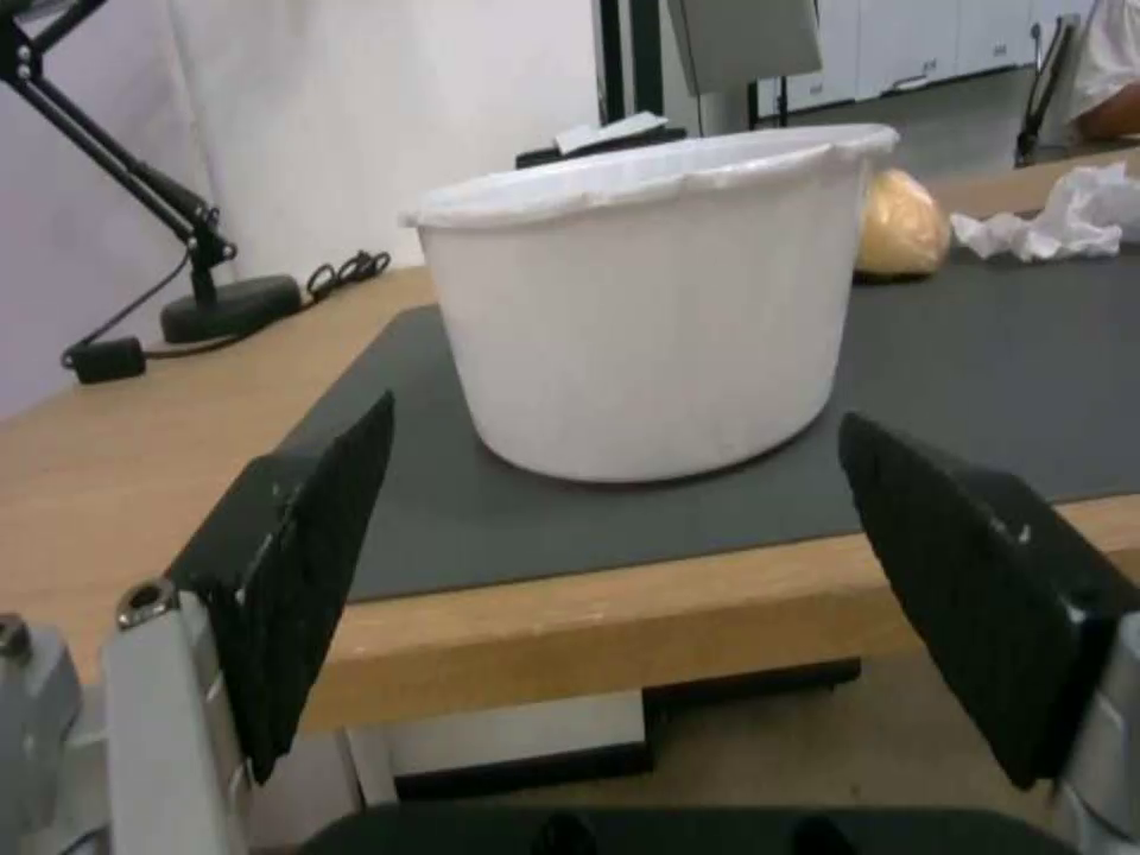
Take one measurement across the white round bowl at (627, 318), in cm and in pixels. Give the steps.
Actual span ≈ 17.6 cm
Edges: (451, 348), (852, 280)
Span in pixels = sqrt((852 - 451)^2 + (348 - 280)^2) = 407 px
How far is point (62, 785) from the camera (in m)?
0.07
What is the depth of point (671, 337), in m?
0.22
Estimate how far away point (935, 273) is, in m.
0.42
